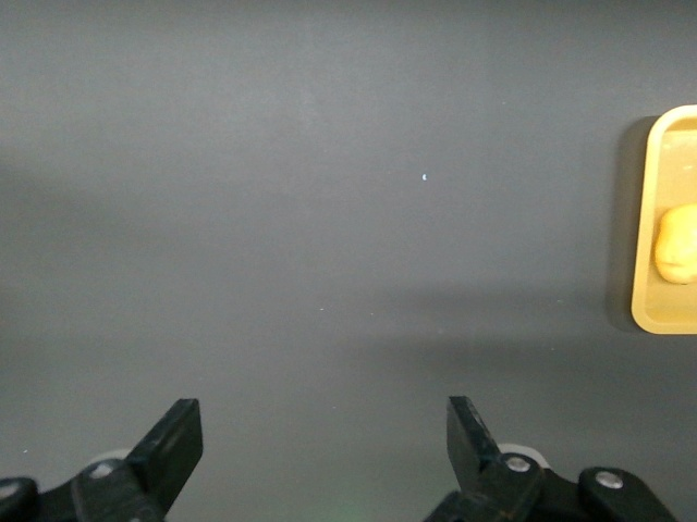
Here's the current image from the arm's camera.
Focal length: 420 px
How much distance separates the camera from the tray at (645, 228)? About 49.5 centimeters
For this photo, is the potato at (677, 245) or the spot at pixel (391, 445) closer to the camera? The potato at (677, 245)
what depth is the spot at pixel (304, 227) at About 54.5 centimeters
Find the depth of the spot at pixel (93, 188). About 55.8 centimeters
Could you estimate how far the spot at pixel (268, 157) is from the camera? About 53.1 centimeters
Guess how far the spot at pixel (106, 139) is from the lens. About 54.4 centimeters
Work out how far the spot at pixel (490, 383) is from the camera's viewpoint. About 56.2 centimeters
